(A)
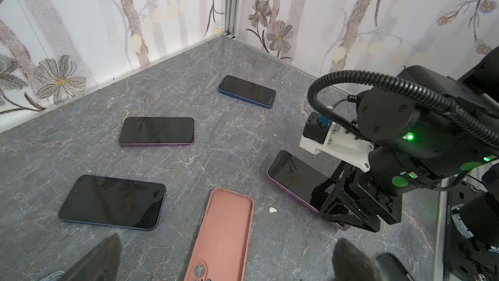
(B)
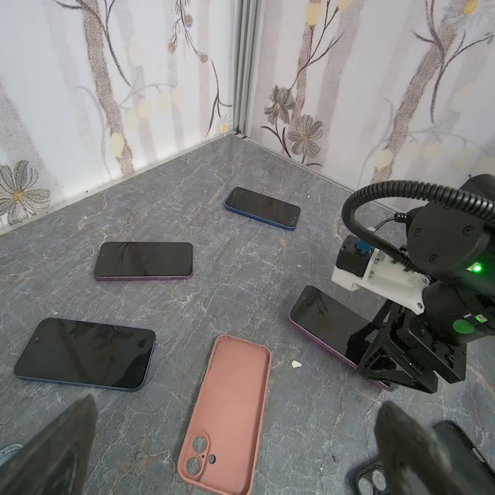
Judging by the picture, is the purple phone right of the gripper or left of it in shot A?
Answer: left
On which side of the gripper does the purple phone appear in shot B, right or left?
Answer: left
